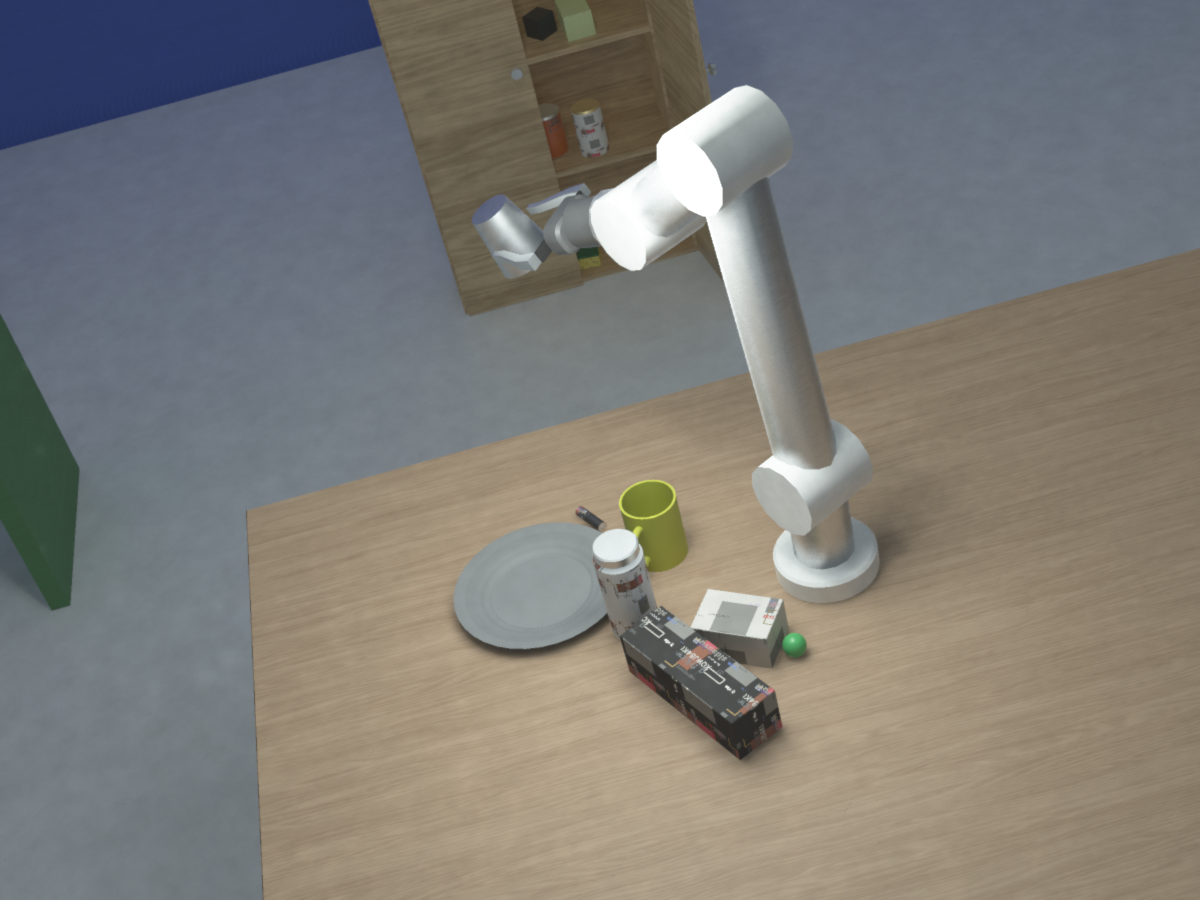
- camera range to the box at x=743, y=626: 2.19 m
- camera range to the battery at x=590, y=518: 2.45 m
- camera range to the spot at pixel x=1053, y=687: 2.09 m
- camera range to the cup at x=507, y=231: 2.42 m
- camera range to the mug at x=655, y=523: 2.31 m
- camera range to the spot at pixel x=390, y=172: 4.95 m
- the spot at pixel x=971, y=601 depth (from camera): 2.22 m
